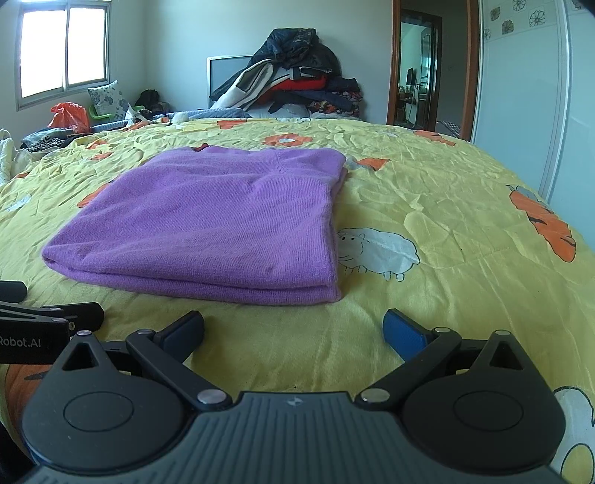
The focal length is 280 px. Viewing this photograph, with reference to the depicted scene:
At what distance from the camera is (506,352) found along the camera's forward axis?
0.07 m

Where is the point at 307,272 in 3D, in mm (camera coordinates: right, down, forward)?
(7, 12, 159)

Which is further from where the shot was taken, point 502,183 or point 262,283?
point 502,183

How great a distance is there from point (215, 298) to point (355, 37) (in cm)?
261.9

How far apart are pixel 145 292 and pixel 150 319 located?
2.2 centimetres

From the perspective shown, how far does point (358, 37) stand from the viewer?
6.136ft

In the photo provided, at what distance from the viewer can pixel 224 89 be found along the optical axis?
206.4 centimetres

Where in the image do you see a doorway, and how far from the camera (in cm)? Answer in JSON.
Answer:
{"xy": [420, 67], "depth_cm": 313.4}

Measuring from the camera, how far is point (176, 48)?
2.20 meters

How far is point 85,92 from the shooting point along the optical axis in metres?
1.70

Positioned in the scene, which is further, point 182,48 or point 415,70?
point 415,70

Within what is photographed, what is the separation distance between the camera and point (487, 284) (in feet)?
0.54

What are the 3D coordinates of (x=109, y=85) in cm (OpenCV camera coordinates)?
(-176.1, -156.4, 184.6)

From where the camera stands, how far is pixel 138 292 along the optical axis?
162 millimetres

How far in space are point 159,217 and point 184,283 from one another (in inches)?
2.70

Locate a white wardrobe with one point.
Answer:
(528, 93)

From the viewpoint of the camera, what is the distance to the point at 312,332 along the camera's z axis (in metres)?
0.14

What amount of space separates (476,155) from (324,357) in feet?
2.07

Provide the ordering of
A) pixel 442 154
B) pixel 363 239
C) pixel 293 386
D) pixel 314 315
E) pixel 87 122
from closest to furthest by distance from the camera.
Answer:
1. pixel 293 386
2. pixel 314 315
3. pixel 363 239
4. pixel 442 154
5. pixel 87 122
